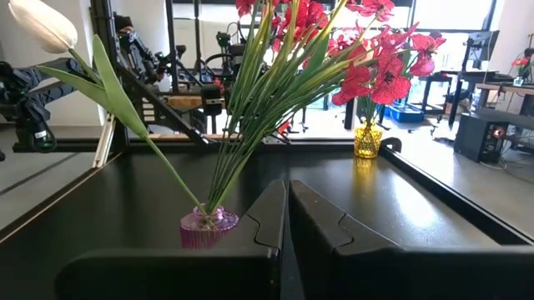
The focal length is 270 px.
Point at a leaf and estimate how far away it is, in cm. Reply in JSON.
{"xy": [123, 109], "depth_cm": 24.6}
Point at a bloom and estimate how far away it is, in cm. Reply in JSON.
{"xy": [39, 19], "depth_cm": 21.8}
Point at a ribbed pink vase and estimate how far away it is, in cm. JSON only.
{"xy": [203, 227], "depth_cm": 30.2}
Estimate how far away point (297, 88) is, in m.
0.253
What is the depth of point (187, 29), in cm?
337.5
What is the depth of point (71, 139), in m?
0.783
